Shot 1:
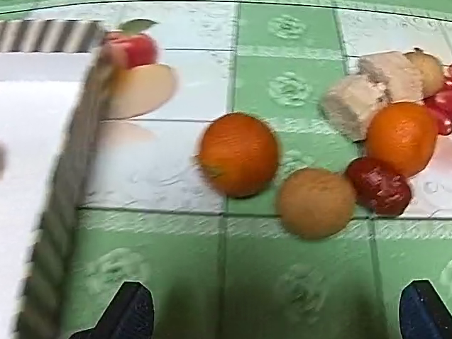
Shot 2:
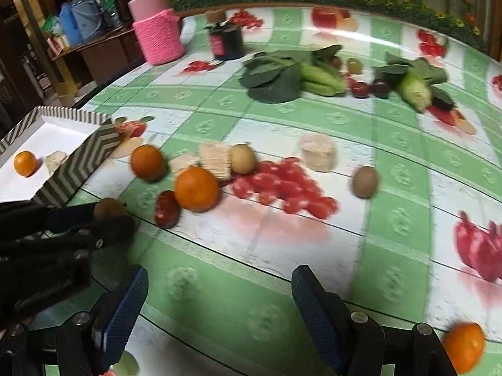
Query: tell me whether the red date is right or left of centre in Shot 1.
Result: right
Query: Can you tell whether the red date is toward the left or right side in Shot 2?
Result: left
